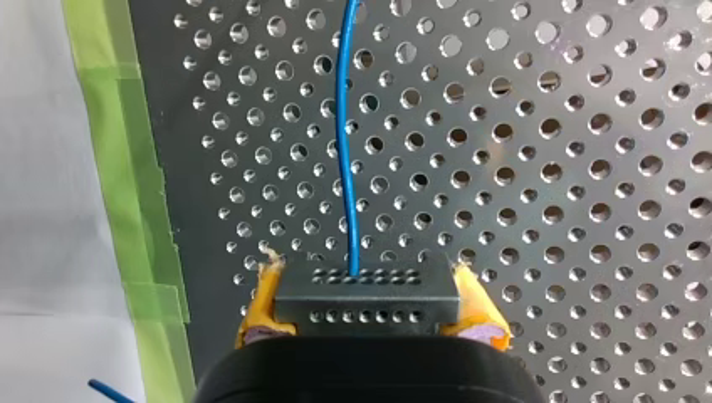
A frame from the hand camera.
| the dark connector block at pixel column 366, row 298 depth (inches) | 4 |
| more distant: the point at column 269, row 247 or the perforated table at pixel column 544, row 168 | point at column 269, row 247 |
| the point at column 59, row 47 depth (from camera) (inches) | 11 |
| the point at column 91, row 167 z distance from camera (inches) | 12 |
| nearest pick (the point at column 175, row 324, the point at column 687, row 130) | point at column 687, row 130 |
| the point at column 486, row 56 camera depth (inches) | 9 |
